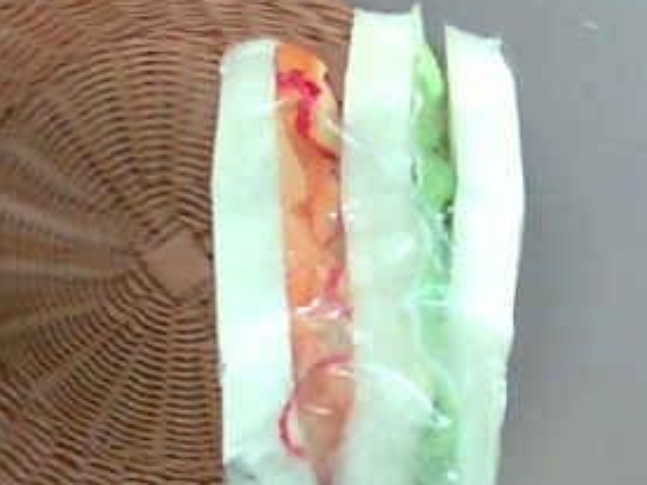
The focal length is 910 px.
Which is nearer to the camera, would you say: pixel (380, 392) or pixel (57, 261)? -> pixel (380, 392)
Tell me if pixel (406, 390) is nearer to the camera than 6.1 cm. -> no
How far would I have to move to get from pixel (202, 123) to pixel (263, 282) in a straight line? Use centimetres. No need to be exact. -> 32
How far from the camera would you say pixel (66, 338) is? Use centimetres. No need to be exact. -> 47
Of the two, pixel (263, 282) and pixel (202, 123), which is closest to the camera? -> pixel (263, 282)
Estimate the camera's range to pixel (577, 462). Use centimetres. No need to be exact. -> 44
